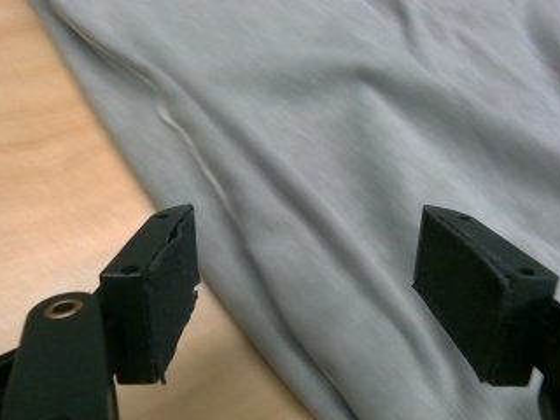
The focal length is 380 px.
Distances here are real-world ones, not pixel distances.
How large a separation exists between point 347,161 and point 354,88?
0.163ft

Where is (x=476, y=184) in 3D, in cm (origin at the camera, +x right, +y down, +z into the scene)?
(9.2, -1.2, 18.0)

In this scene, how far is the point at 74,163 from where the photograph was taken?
15.7 centimetres

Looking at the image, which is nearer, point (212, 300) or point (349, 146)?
point (212, 300)

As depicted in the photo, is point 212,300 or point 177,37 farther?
point 177,37

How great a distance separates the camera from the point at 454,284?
0.275ft

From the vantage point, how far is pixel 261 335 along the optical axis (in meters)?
0.14

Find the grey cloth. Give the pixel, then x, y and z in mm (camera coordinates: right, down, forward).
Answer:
(387, 132), at (54, -39, 191)

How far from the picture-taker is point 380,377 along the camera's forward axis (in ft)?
0.45

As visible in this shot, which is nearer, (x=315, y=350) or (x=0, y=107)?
(x=315, y=350)

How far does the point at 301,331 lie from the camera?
0.14 m

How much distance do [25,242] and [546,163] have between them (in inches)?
9.15

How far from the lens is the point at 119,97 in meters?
0.18

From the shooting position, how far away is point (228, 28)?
213 millimetres

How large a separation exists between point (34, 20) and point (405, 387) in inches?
9.57

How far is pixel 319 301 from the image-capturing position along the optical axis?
146 millimetres

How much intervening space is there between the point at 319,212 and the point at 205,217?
0.159 feet

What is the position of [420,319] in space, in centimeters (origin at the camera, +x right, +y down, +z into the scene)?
(5.5, 4.3, 14.9)
